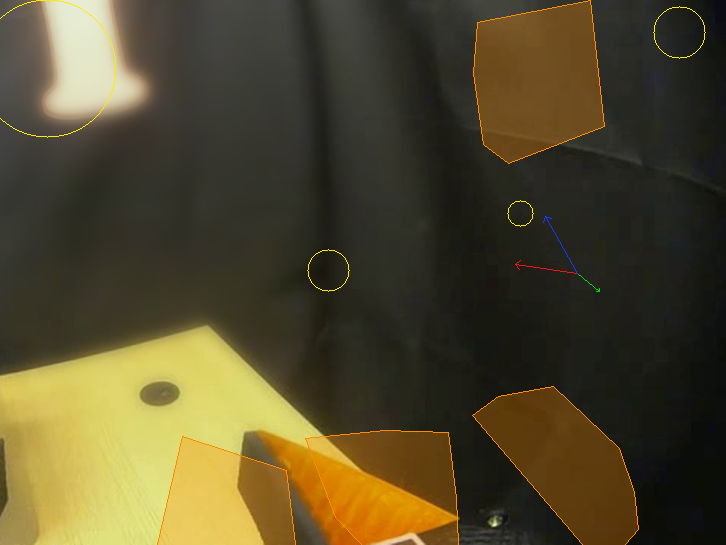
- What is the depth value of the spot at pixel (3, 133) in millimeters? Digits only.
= 496
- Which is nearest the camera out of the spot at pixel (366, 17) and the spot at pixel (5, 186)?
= spot at pixel (5, 186)
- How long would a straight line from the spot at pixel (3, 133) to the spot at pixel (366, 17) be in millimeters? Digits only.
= 592
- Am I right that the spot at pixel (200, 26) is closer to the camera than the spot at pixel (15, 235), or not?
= no
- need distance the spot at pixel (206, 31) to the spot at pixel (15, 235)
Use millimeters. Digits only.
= 480
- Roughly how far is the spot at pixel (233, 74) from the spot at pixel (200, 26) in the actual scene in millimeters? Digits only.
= 106
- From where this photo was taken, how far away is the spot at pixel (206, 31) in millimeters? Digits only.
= 655
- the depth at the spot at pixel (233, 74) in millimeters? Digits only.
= 706
